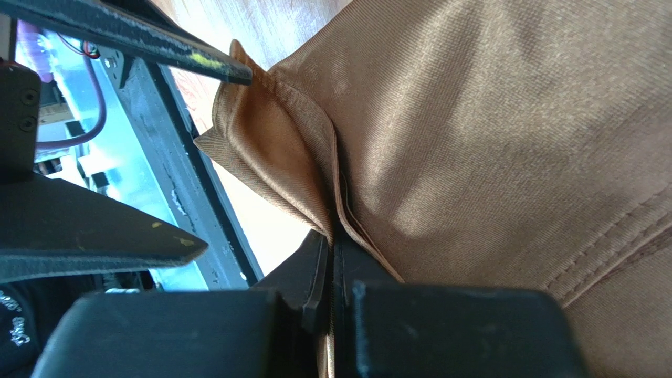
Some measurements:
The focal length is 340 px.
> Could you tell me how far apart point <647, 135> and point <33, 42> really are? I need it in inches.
approximately 33.6 in
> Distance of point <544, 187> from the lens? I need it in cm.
approximately 8.4 cm
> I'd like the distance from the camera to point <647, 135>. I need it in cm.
approximately 6.8 cm
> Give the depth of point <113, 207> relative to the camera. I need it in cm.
approximately 12.3 cm
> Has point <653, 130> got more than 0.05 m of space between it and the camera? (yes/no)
yes
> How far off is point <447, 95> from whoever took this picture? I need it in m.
approximately 0.092 m
